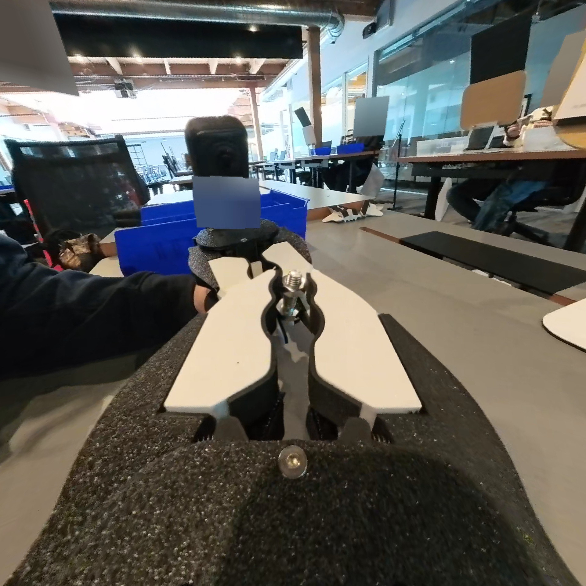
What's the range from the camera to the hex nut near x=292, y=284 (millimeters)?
Its depth is about 127 millimeters.
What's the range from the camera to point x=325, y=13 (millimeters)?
Its depth is about 3846 millimeters.
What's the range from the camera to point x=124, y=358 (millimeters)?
Its depth is about 254 millimeters.
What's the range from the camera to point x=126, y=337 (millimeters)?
Its depth is about 241 millimeters.
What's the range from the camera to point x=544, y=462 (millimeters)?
Its depth is about 142 millimeters.
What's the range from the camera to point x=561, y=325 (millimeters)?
Its depth is about 234 millimeters.
